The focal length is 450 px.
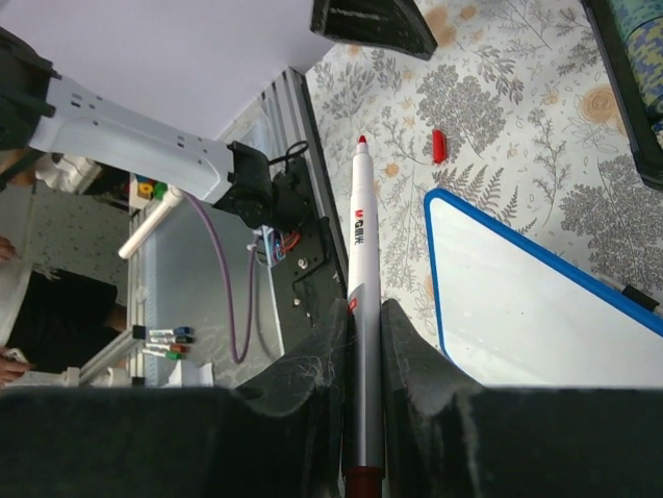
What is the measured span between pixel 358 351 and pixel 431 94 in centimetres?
51.7

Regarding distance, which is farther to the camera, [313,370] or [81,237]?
[81,237]

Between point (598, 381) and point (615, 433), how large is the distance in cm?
26.8

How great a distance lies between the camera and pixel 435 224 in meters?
0.31

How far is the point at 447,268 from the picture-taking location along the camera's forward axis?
1.082 ft

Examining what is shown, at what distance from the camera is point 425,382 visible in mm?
79

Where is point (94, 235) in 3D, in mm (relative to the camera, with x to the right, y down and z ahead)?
(-1239, -67, 2458)

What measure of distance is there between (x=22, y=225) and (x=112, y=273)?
0.47m

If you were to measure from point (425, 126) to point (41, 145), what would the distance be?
411mm

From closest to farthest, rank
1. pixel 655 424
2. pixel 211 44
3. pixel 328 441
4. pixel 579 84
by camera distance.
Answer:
pixel 655 424 → pixel 328 441 → pixel 579 84 → pixel 211 44

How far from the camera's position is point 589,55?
0.43m

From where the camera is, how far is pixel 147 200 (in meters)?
1.08

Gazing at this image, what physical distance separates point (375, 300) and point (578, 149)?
1.247 ft

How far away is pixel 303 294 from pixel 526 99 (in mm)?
370

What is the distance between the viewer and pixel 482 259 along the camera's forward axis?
0.920 ft

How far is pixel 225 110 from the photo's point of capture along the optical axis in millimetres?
884

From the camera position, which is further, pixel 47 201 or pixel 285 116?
pixel 47 201

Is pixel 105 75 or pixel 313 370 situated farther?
pixel 105 75

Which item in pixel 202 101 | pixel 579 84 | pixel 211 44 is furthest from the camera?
pixel 202 101

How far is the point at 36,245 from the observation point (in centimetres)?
230.2

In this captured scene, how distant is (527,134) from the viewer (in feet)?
1.51

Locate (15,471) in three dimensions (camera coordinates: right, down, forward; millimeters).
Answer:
(-21, 15, 32)

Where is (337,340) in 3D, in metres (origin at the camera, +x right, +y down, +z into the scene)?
(0.002, 0.022, 0.107)
